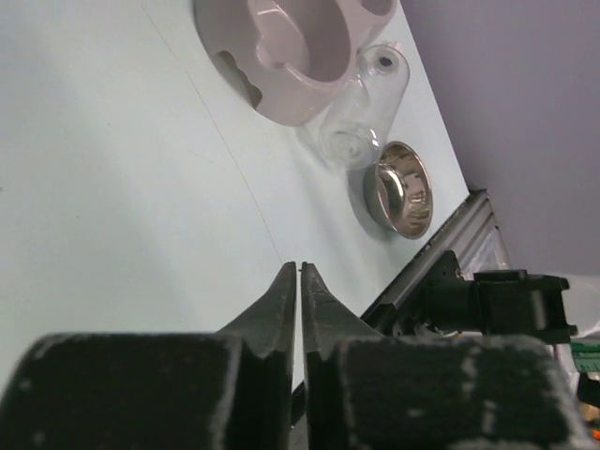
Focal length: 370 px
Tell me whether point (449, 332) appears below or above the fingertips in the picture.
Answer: below
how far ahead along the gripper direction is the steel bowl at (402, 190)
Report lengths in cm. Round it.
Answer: approximately 26cm
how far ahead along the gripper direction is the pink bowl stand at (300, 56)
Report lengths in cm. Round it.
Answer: approximately 31cm
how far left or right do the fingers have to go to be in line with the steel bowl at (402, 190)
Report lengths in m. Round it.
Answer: 0.13m to the right
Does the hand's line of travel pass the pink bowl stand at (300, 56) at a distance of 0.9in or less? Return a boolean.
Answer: false
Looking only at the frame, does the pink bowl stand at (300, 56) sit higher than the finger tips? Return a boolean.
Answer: true
